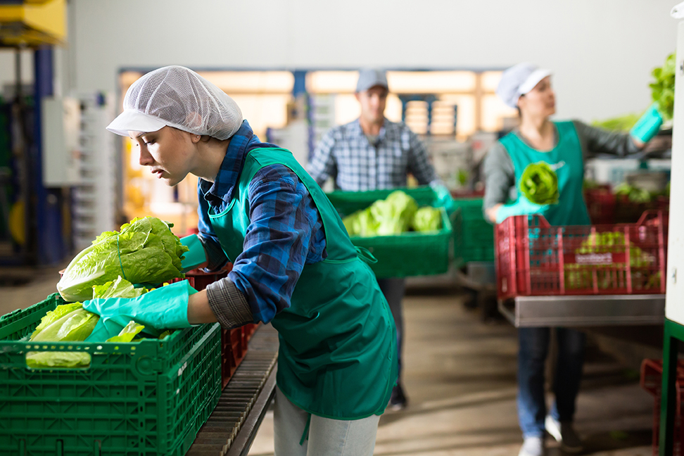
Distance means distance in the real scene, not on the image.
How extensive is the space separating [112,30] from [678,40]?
9314 mm

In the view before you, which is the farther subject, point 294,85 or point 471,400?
point 294,85

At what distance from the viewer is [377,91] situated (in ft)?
10.8

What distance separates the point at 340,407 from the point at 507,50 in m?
9.16

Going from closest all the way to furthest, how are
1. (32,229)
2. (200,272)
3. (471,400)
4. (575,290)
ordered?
1. (200,272)
2. (575,290)
3. (471,400)
4. (32,229)

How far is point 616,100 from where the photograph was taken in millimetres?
9500

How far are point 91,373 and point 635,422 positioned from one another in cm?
310

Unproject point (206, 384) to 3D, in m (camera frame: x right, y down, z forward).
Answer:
(-0.32, 0.37, 1.35)

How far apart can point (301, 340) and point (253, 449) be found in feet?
6.05

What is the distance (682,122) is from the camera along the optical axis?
5.77 feet

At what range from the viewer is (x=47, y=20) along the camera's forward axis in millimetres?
6461

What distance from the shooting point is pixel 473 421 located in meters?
3.26

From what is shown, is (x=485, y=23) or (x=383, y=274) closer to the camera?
(x=383, y=274)

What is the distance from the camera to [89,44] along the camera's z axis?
934 centimetres

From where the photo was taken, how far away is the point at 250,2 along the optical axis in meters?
9.34

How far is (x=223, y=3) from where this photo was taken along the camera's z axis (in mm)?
9336

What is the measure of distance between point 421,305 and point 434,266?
371 centimetres

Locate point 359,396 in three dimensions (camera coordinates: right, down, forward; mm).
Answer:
(44, 415, 1410)

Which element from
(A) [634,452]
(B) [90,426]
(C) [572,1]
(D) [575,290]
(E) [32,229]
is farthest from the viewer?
(C) [572,1]

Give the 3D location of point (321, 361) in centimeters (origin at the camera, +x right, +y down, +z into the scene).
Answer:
(-5, 33, 142)

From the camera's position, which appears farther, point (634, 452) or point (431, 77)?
point (431, 77)

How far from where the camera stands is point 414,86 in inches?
393

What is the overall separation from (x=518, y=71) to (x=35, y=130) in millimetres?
6691
